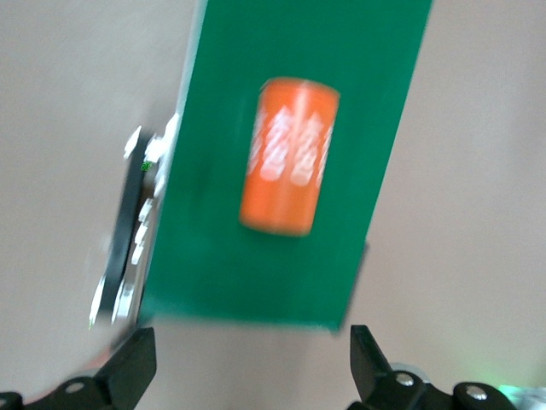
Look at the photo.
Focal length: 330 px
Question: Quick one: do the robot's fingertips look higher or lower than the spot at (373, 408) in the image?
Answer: higher

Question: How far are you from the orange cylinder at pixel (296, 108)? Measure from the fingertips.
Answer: roughly 5 in

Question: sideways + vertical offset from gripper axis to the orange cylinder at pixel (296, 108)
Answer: right by 1 in; up by 5 in

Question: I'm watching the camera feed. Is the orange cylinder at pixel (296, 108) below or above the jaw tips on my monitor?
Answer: above

